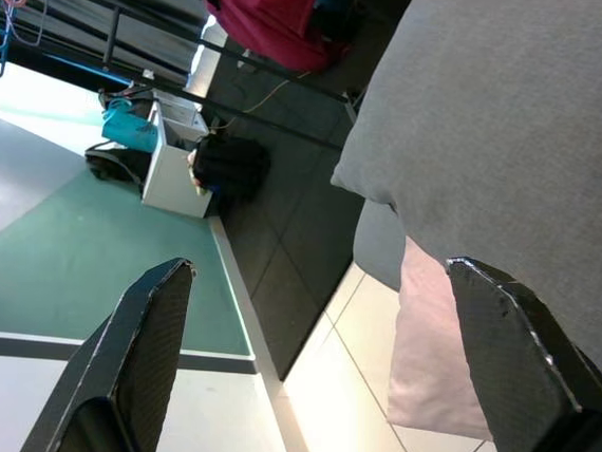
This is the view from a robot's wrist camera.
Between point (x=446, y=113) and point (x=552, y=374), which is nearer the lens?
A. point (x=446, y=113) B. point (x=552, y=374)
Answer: B.
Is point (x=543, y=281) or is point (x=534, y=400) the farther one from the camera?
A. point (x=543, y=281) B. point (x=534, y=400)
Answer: A.
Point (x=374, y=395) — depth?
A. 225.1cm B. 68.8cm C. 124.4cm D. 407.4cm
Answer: C.
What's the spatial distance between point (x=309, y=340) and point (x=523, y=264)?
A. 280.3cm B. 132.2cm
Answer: B.
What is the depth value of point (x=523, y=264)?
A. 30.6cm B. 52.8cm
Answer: A.
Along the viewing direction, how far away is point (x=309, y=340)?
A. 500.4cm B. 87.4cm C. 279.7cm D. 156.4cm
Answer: D.
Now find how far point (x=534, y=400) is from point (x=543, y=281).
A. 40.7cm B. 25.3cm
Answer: B.
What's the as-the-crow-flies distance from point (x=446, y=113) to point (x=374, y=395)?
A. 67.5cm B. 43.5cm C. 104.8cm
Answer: C.
